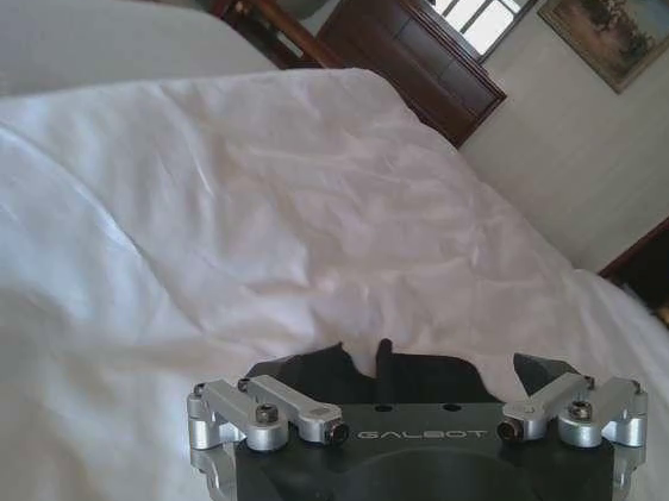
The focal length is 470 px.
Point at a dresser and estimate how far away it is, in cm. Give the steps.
Pixel: (379, 32)
Endpoints: (340, 3), (489, 113)
Size in the image = √((489 - 340)² + (113 - 3)²) = 185 px
Real size ≈ 115.7 cm
Distance = focal length · real size / size in the image = 470 · 115.7 / 185 = 293.9 cm
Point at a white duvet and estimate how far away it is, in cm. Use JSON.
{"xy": [205, 229], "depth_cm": 35.9}
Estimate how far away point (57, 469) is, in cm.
21.2
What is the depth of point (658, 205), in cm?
349.6
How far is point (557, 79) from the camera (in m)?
3.274
